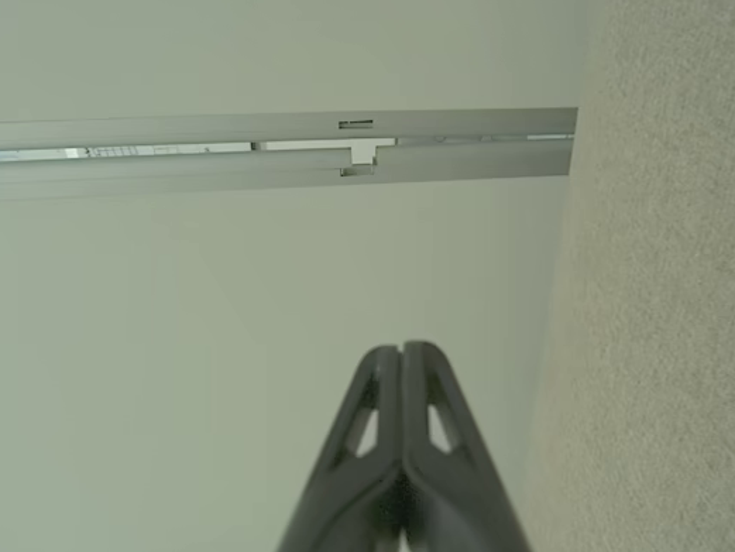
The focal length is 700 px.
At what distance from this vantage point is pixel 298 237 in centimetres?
75.3

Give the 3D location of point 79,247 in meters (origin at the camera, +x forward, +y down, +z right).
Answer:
(0.735, -0.029, -0.301)

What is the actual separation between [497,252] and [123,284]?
0.414m

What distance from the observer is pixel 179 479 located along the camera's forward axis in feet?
3.004

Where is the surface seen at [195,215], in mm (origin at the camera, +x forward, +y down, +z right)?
(728, -62, -177)

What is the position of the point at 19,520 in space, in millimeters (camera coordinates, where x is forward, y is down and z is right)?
(910, 325, -461)

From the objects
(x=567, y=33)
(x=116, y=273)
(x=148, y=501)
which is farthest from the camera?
(x=148, y=501)

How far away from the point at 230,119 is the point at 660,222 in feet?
1.652

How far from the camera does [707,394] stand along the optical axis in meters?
0.241

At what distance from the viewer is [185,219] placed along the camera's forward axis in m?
0.729

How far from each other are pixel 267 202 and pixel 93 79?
0.198 metres

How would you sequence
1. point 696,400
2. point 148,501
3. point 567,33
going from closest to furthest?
point 696,400, point 567,33, point 148,501

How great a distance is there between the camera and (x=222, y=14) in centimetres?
64.5

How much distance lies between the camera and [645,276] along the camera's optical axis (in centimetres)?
29.2

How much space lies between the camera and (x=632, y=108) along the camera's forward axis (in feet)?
1.016

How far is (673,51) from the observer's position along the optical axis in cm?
26.9

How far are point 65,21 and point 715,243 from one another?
1.945 feet

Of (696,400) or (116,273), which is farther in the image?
(116,273)

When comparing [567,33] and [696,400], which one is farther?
[567,33]

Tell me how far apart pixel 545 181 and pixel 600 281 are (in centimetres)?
41.3

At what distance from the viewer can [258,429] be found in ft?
2.894

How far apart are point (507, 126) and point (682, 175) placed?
0.485 meters
